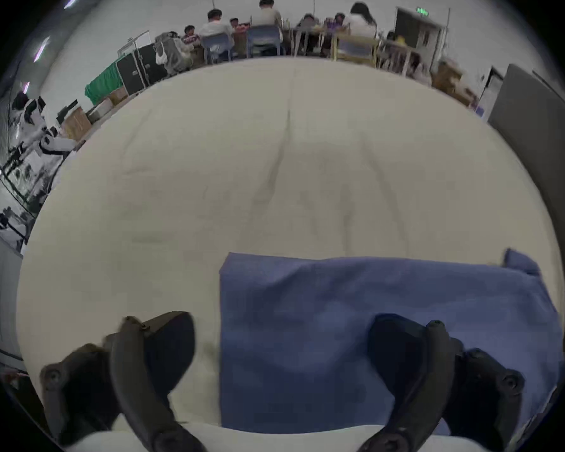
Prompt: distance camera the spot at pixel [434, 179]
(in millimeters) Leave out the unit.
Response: 154

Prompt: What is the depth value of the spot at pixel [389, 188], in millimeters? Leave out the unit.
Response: 145

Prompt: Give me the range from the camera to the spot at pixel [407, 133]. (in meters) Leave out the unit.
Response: 0.203

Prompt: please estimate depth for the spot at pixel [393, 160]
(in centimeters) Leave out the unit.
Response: 16.7

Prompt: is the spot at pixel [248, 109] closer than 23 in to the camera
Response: yep

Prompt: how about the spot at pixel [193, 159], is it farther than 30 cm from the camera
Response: nope

